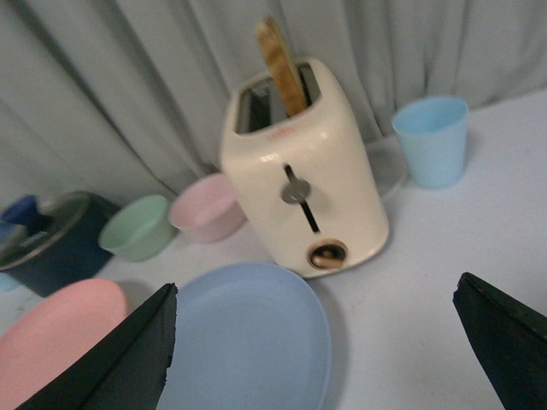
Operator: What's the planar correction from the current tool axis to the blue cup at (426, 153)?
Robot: Move 15.4 cm right and 6.0 cm down.
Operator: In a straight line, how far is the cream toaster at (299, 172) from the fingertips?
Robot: 18.6 cm from the fingertips.
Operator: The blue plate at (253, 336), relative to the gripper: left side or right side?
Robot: Looks like left.
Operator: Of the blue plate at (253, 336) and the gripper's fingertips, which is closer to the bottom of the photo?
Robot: The blue plate at (253, 336) is nearer the bottom of the photo than the gripper's fingertips.
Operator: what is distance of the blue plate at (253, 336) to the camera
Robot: 34.0 cm from the camera.
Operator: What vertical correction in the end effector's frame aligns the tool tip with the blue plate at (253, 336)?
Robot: It's 21.1 cm down in the gripper's frame.
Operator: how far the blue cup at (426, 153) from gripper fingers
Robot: Around 31.6 cm to the blue cup at (426, 153).
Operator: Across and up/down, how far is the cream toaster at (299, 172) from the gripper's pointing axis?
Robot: Move 1.2 cm right and 4.4 cm down.
